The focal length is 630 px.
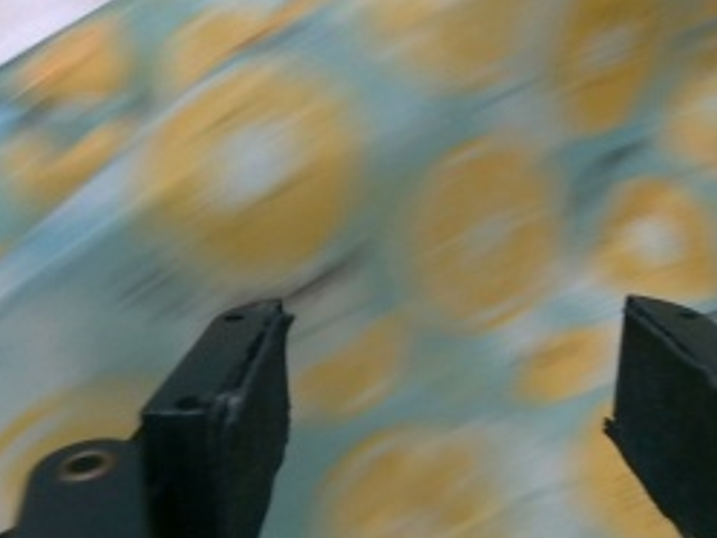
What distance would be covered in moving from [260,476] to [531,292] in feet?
0.450

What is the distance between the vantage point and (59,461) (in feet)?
0.230

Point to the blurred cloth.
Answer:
(488,222)

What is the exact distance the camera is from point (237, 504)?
75 mm

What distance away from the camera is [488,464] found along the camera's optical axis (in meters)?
0.180

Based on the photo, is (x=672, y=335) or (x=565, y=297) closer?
(x=672, y=335)

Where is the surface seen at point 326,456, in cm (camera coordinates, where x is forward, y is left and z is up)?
(18.0, 0.9, -5.4)

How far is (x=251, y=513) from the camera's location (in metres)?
0.081

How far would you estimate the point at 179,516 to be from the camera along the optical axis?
0.234 ft

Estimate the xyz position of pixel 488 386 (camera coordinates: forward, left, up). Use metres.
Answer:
(0.191, -0.040, -0.037)

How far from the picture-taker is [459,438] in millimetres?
184

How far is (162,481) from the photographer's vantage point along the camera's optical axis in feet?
0.233

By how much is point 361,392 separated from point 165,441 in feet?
0.391

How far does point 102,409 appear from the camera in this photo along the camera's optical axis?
176 millimetres

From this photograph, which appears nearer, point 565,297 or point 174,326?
point 174,326

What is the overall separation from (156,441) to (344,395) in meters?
0.118

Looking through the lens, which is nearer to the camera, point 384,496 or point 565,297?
point 384,496
